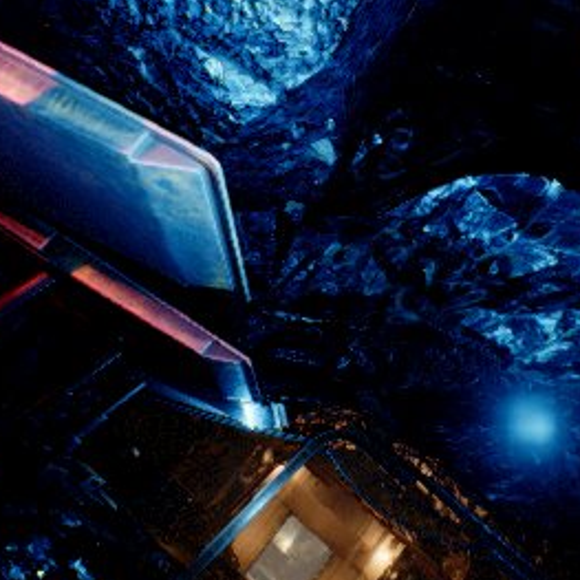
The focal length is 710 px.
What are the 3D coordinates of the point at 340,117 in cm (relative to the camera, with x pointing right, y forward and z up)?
(26, 344, 88)

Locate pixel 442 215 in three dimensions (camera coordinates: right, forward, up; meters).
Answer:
(1.07, 4.79, 0.54)

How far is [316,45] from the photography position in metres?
2.69

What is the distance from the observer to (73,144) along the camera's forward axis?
3.35 m

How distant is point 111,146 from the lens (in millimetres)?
3145

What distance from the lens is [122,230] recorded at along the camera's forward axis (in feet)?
14.0

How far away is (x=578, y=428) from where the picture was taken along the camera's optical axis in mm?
8127

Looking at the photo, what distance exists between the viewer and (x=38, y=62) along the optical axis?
3241 mm

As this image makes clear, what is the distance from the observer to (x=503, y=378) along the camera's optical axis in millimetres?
8339

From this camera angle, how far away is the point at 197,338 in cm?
593

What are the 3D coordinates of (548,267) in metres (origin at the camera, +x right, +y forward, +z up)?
(1.72, 4.53, 0.16)

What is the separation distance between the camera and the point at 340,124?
3518 mm

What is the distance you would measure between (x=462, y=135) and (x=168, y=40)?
10.1 feet
